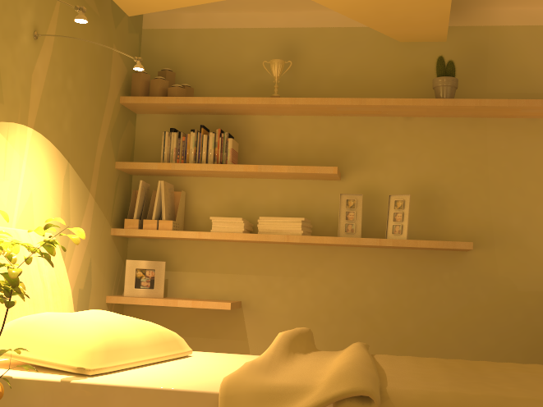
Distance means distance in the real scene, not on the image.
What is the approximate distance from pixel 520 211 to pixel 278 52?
1.75 m

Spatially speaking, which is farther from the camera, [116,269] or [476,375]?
[116,269]

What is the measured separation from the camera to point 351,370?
2.17 meters

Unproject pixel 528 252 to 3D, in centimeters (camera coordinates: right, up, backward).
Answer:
(149, -28, -422)

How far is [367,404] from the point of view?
6.72 ft

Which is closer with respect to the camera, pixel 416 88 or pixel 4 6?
pixel 4 6

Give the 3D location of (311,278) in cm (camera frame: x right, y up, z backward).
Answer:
(24, -45, -440)

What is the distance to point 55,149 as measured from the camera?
11.8 ft

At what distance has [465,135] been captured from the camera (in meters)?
4.35

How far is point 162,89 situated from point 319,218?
1240 mm

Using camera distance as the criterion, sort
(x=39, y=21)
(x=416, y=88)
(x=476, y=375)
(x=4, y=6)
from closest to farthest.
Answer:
(x=476, y=375), (x=4, y=6), (x=39, y=21), (x=416, y=88)

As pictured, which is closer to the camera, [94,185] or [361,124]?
[94,185]

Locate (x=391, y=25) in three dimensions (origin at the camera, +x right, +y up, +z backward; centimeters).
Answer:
(67, 99, -404)

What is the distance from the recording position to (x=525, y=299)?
165 inches

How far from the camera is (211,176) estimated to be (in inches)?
179

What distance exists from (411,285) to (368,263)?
285 millimetres

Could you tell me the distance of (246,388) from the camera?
2189 millimetres

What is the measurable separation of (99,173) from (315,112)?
52.0 inches

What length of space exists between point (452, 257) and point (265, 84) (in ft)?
5.11

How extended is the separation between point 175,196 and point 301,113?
93 centimetres

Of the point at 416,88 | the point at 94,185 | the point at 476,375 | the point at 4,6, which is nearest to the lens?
the point at 476,375

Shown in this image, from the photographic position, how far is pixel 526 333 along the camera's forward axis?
164 inches

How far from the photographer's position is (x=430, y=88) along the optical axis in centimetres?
441
